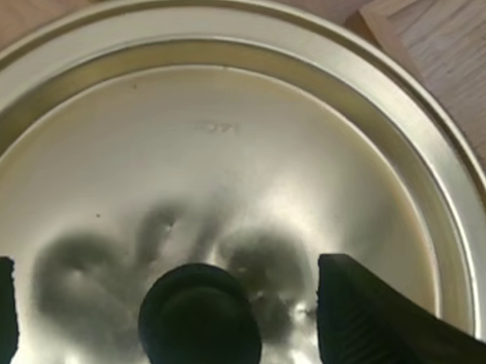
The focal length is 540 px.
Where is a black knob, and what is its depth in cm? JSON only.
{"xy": [200, 332], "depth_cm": 11.0}
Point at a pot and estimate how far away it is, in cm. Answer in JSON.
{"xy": [156, 133], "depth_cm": 14.4}
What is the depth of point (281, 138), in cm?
14.6
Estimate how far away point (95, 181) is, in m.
0.140
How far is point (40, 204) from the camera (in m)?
0.139
